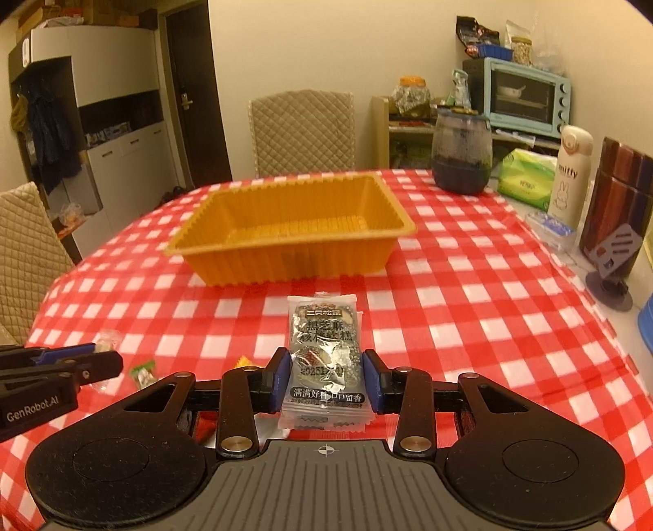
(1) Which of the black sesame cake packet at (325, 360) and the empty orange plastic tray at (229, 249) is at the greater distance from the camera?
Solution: the empty orange plastic tray
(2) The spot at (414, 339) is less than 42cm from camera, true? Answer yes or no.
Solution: yes
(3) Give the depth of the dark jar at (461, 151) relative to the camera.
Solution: 49.5cm
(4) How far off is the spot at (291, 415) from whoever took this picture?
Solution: 12.4cm
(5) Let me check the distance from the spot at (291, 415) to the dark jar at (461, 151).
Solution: 55.0cm
